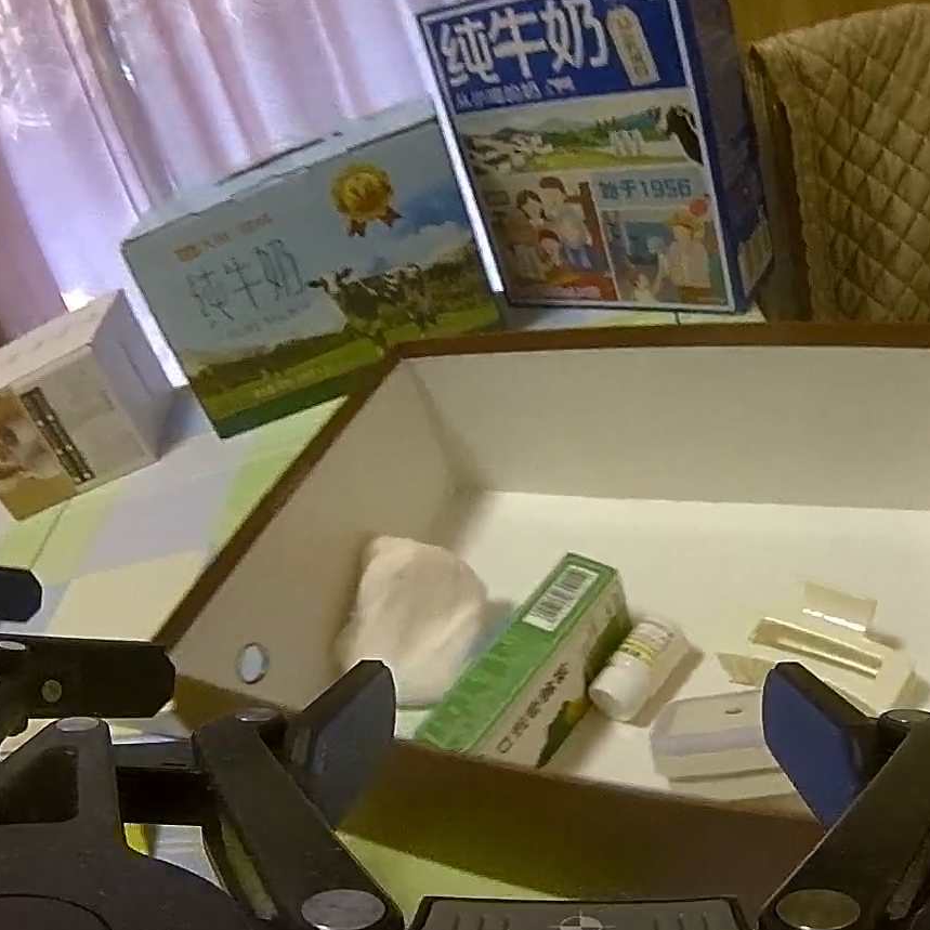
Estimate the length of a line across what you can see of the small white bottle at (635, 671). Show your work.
Real span ~ 5.3 cm
Opposite edges: (603, 713), (673, 623)
Span in the image = sqrt((673 - 603)**2 + (713 - 623)**2) = 114 px
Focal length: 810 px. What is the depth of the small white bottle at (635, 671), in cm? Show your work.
Depth = focal length * real span / span in the image = 810 * 5.3 / 114 = 37.7 cm
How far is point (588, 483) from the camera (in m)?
0.490
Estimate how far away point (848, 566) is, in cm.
40.7
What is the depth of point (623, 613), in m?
0.379
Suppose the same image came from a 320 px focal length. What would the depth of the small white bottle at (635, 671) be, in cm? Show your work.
Depth = focal length * real span / span in the image = 320 * 5.3 / 114 = 14.9 cm
